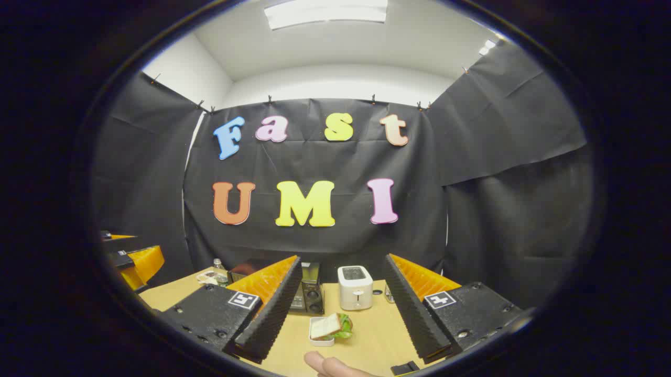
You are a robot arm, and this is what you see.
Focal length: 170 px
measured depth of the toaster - 0.490 meters.
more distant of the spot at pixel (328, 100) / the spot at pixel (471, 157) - The spot at pixel (328, 100).
